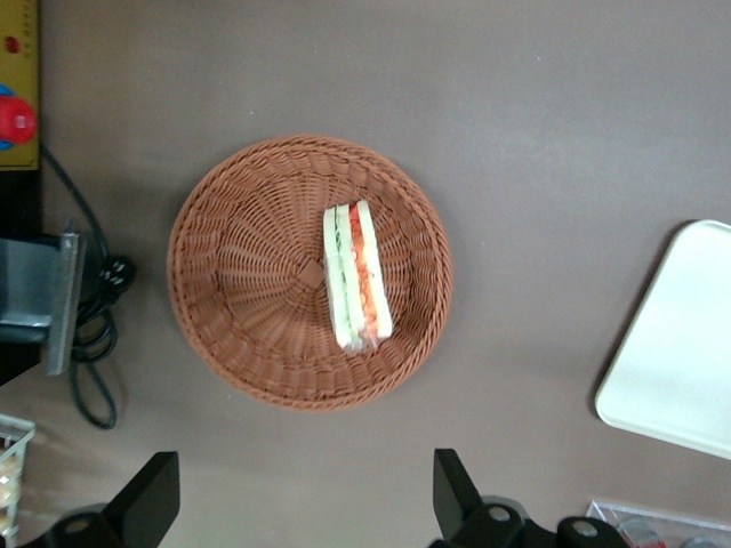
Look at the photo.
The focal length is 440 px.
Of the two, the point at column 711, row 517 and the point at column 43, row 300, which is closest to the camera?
point at column 43, row 300

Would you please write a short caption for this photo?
A sandwich lies in a round woven basket on a grey surface.

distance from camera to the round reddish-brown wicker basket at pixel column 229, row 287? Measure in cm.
49.1

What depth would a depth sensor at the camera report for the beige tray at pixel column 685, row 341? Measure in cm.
52.0

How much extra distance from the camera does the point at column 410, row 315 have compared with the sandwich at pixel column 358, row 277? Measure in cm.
8.4

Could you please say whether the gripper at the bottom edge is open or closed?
The gripper is open, with its two black fingers spread apart.

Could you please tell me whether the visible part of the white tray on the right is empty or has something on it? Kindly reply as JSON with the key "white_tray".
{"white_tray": "empty"}

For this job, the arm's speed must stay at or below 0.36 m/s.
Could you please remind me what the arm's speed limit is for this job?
The arm's speed limit for this job is 0.36 m/s.

